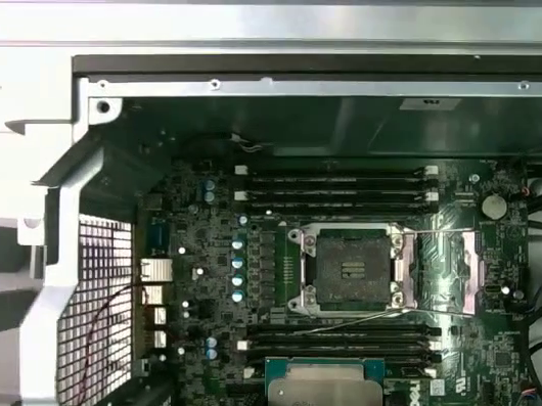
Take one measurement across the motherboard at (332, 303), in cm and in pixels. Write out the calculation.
Physical size ≈ 28.4 cm
Opposite edges: (163, 300), (521, 308)
Size in pixels = √((521 − 163)² + (308 − 300)²) = 358 px
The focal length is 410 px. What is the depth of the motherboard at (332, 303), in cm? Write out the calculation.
Depth = focal length × physical size / size in pixels = 410 × 28.4 / 358 = 32.5 cm
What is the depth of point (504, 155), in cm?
32.4
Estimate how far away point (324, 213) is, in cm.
32.6
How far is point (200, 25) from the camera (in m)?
0.352
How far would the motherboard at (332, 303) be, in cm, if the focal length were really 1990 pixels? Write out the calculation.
Depth = focal length × physical size / size in pixels = 1990 × 28.4 / 358 = 157.9 cm
